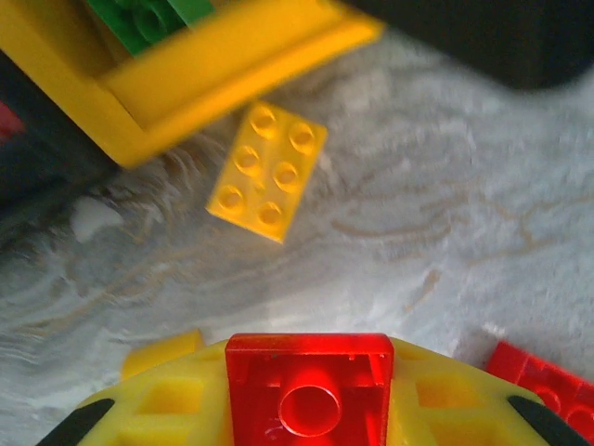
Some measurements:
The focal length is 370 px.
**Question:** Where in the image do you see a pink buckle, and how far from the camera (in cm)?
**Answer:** There isn't a pink buckle in this view.

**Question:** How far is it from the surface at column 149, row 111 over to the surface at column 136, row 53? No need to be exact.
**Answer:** Close to 4 cm.

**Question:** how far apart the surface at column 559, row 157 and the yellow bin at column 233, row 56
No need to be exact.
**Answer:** My estimate is 15 cm.

